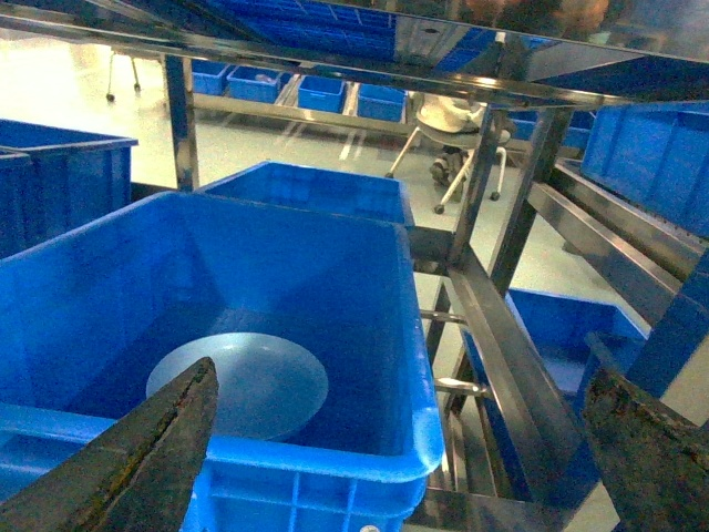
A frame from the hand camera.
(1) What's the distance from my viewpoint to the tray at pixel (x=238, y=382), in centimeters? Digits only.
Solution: 49.2
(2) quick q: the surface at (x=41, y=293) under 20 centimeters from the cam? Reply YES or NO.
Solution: NO
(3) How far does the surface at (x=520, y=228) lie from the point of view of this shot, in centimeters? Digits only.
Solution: 96.7
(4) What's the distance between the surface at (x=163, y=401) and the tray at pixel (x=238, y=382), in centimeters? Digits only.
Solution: 43.1
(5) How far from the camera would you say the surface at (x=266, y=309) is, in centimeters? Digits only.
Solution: 64.5
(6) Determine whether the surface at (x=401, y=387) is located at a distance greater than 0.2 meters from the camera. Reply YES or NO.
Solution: YES
